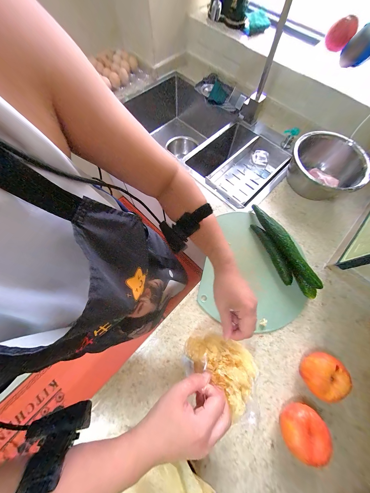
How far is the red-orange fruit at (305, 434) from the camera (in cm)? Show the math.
Edges: (283, 407), (327, 463)
Actual size ~ 15.0 cm
Size in the image = sqrt((327 - 283)**2 + (463 - 407)**2) = 71 px
Focal length ~ 160 px
Distance from the camera = focal length * actual size / size in the image = 160 * 15.0 / 71 = 33.8 cm
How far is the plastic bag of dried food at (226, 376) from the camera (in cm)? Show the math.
Edges: (189, 337), (247, 411)
Actual size ~ 16.5 cm
Size in the image = sqrt((247 - 189)**2 + (411 - 337)**2) = 94 px
Distance from the camera = focal length * actual size / size in the image = 160 * 16.5 / 94 = 28.1 cm
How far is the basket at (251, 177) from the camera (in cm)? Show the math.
Edges: (224, 201), (280, 147)
Actual size ~ 29.8 cm
Size in the image = sqrt((280 - 224)**2 + (201 - 147)**2) = 78 px
Distance from the camera = focal length * actual size / size in the image = 160 * 29.8 / 78 = 61.1 cm
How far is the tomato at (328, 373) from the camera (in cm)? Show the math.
Edges: (308, 353), (343, 399)
Actual size ~ 13.1 cm
Size in the image = sqrt((343 - 308)**2 + (399 - 353)**2) = 58 px
Distance from the camera = focal length * actual size / size in the image = 160 * 13.1 / 58 = 36.1 cm
